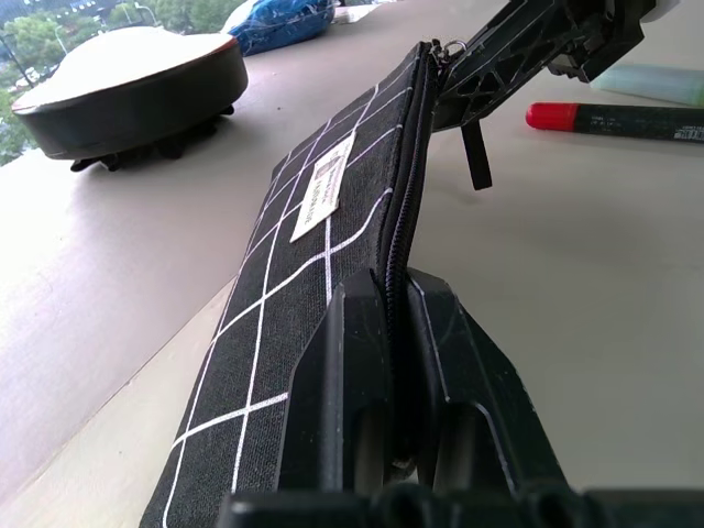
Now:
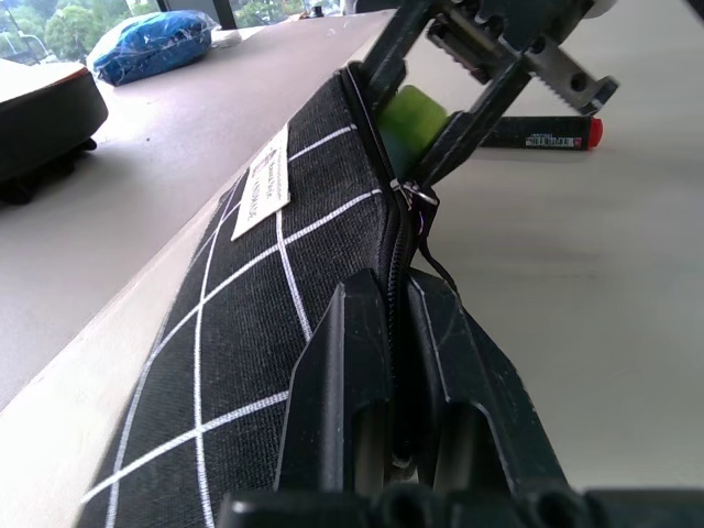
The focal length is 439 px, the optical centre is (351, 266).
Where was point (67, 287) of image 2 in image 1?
[221, 235]
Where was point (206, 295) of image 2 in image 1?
moved
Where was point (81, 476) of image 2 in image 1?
hidden
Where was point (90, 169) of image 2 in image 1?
[229, 132]
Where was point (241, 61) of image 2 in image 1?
[361, 37]
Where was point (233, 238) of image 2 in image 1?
moved
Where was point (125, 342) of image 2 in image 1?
hidden
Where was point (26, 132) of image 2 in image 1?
[187, 95]
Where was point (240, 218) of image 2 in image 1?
moved
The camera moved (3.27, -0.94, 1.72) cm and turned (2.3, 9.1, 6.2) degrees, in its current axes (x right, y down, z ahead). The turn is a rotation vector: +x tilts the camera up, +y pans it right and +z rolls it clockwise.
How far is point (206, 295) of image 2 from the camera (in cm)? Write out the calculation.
In image 1: it moved, so can't triangulate
Depth by eye ~ 14.1 cm
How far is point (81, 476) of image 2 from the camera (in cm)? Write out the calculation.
In image 1: hidden, so can't triangulate
Depth by eye ~ 14.9 cm
